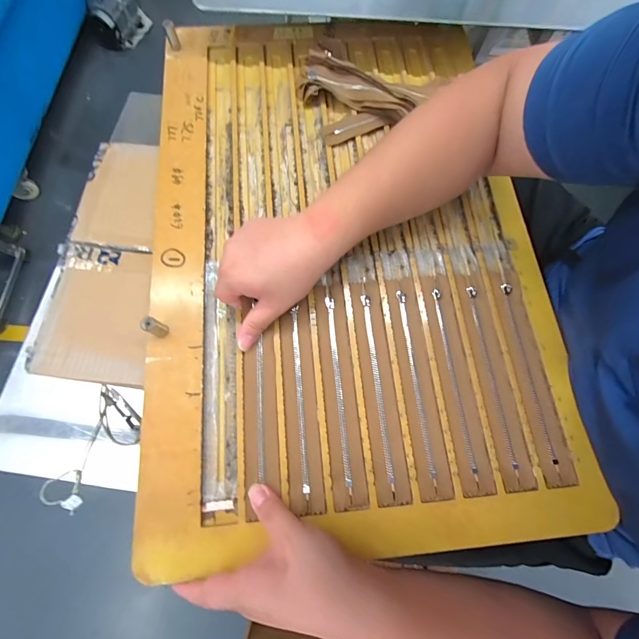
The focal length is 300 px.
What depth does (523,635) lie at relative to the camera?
0.25 m

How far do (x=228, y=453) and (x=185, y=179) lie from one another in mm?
329

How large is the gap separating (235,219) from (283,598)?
1.208 feet

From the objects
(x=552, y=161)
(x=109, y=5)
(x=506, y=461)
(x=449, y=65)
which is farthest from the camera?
(x=109, y=5)

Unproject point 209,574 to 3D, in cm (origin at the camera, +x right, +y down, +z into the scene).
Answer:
(-9.6, 22.3, 26.6)

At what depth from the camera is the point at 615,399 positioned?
26.4 cm

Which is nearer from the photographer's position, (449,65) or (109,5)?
(449,65)

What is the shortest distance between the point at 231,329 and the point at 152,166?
27.0cm

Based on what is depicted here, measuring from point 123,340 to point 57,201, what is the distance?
4.623 ft

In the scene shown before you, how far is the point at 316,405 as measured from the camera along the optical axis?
0.31 meters

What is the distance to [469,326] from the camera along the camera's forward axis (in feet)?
1.11

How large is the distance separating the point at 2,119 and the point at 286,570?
168.1 cm

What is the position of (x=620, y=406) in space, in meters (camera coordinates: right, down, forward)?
(0.256, 0.074, 0.259)

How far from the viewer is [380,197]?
285 millimetres

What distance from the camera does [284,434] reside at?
0.993ft

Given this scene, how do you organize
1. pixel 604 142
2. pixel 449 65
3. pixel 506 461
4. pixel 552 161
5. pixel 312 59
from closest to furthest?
pixel 604 142, pixel 552 161, pixel 506 461, pixel 312 59, pixel 449 65

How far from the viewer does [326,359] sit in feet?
1.07

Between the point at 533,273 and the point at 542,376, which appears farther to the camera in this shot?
the point at 533,273

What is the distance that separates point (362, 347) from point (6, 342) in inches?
56.13

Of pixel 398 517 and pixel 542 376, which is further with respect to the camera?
pixel 542 376

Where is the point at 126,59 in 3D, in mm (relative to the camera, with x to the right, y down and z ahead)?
(-962, -1293, 1514)

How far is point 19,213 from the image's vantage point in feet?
4.04

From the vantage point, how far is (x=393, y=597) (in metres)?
0.24
